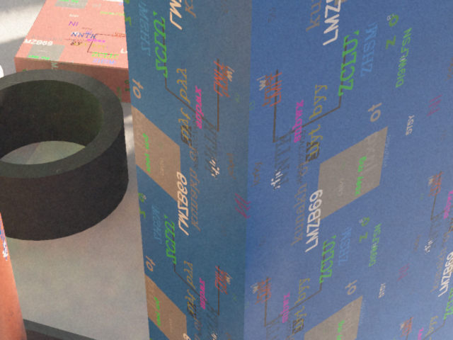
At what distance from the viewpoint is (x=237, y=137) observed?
9.61 inches

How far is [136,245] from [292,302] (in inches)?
10.17

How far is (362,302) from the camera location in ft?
1.09

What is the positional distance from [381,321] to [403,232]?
0.143 feet

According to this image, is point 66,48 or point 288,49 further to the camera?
point 66,48

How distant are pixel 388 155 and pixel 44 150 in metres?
0.36

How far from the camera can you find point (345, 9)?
0.24m

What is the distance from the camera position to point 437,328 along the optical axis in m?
0.39

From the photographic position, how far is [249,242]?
26.6cm

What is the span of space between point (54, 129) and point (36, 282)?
0.12m

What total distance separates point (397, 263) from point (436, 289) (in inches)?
1.65

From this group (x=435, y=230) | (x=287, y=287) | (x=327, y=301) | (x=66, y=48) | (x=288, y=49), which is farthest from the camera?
(x=66, y=48)

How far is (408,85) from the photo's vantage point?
27.5cm

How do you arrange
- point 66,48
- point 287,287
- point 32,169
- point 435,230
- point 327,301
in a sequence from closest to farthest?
point 287,287
point 327,301
point 435,230
point 32,169
point 66,48

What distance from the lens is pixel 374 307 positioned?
340mm

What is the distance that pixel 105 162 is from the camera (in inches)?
21.27

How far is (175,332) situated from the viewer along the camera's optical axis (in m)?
0.34

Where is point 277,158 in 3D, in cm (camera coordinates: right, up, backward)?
(1.3, 0.3, -25.2)

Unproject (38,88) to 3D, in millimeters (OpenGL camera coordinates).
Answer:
(-113, 49, -587)

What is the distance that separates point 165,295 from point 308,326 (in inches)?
1.96

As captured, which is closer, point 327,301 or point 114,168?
point 327,301

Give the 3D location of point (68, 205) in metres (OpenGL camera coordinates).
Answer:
(-0.087, -0.020, -0.539)

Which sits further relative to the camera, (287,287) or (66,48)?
(66,48)
